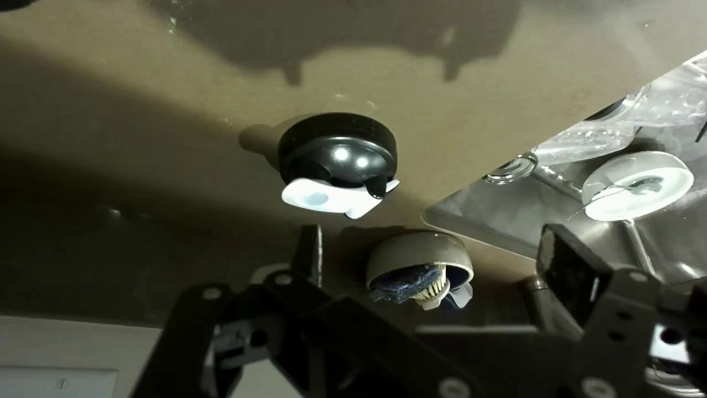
Depth of the sink at (x=486, y=215) from the viewer? Use a full sentence.
Answer: From the lens, the sink at (x=486, y=215) is about 56 centimeters away.
What depth would a depth sensor at the camera report for the surface at (x=4, y=377)? Use a full sentence.
Answer: The distance between the lens and the surface at (x=4, y=377) is 31 centimeters.
Give me the depth of the surface at (x=99, y=177). Use a full sentence.
Answer: The range from the camera to the surface at (x=99, y=177) is 34 centimeters.
What depth does the camera see the brush at (x=432, y=289) at? Use a full sentence.
Answer: From where the picture was taken, the brush at (x=432, y=289) is about 48 centimeters away.
I'd like the distance from the camera to the surface at (x=75, y=244). Use a full sentence.
Answer: The distance from the camera to the surface at (x=75, y=244) is 37 centimeters.
Between the surface at (x=307, y=252) and the surface at (x=682, y=73), which is at greater depth? Use a full sentence.
Answer: Looking at the surface at (x=307, y=252) and the surface at (x=682, y=73), the one further back is the surface at (x=682, y=73).
From the camera's point of view, which is nearer: the surface at (x=642, y=287) or the surface at (x=211, y=231)? Use a full sentence.
Answer: Comparing how far the surface at (x=642, y=287) and the surface at (x=211, y=231) are from the camera, the nearer is the surface at (x=642, y=287).
